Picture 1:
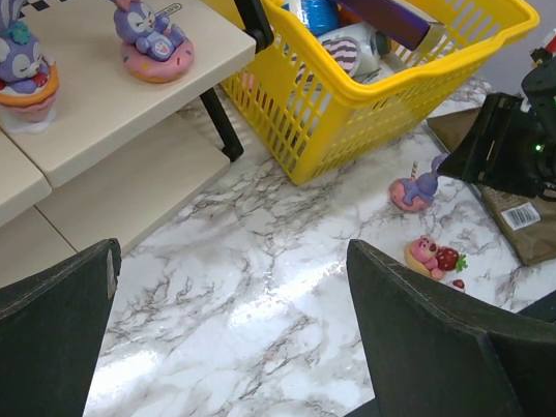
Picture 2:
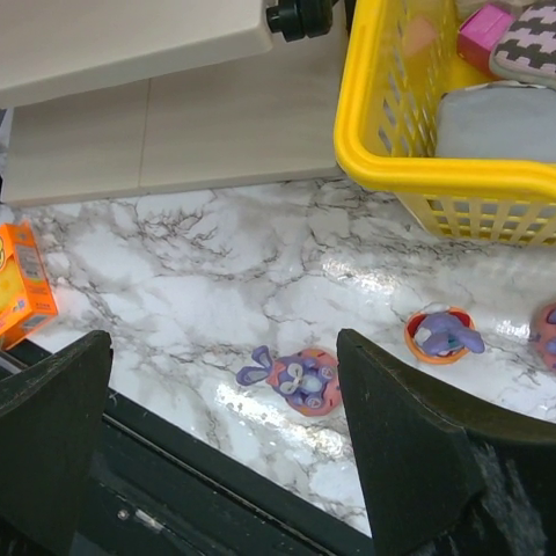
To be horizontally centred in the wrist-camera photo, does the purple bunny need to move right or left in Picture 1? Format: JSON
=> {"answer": "right"}
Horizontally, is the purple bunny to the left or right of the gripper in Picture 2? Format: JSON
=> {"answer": "right"}
